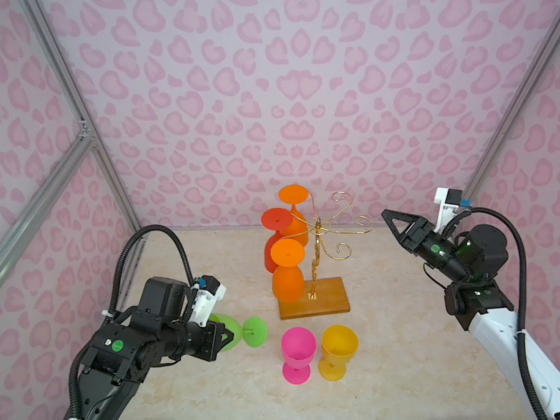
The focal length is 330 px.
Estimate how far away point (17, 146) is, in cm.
71.4
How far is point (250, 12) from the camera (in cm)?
76.6
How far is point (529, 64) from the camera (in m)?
0.841
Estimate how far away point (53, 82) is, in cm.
81.7
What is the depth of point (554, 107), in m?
0.814
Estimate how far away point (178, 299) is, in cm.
52.3
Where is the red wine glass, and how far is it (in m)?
(278, 220), 0.778 m
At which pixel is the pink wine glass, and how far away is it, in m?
(298, 343), 0.820 m
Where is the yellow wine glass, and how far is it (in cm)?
(340, 343), 80.4 cm
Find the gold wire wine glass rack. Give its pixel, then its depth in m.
(319, 228), 0.788 m
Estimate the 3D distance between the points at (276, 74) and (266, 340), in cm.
68.3
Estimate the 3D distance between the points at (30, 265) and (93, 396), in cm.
51.3
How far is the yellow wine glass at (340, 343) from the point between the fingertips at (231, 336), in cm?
28.1
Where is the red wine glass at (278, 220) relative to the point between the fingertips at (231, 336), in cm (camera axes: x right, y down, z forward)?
9.5, -25.0, 10.0
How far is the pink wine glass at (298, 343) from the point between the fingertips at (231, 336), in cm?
21.0
